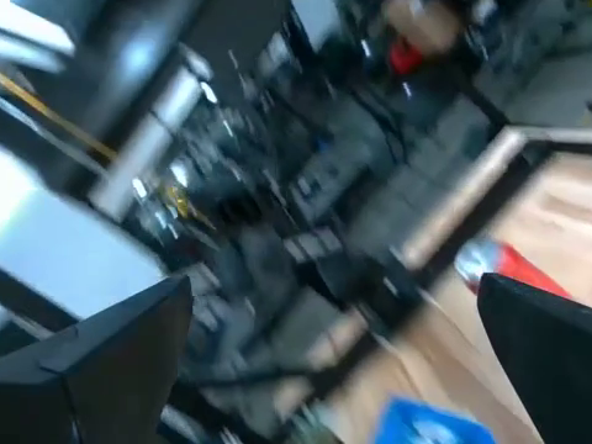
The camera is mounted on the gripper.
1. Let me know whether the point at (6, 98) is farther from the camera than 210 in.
No
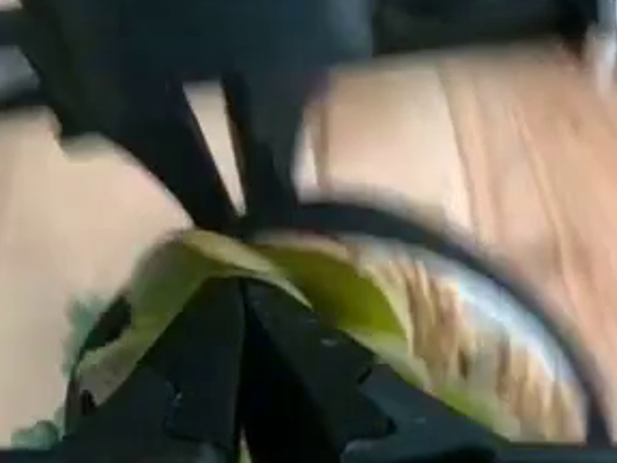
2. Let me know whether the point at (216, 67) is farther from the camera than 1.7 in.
Yes
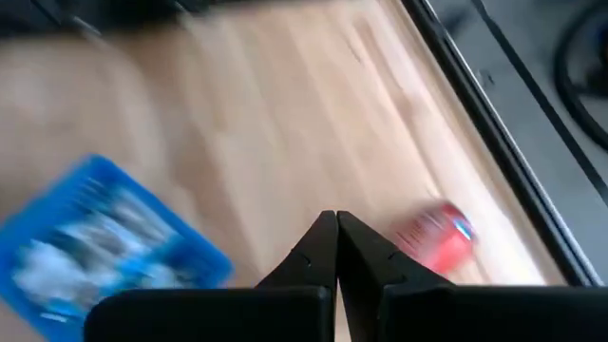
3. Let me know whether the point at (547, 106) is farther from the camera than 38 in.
Yes
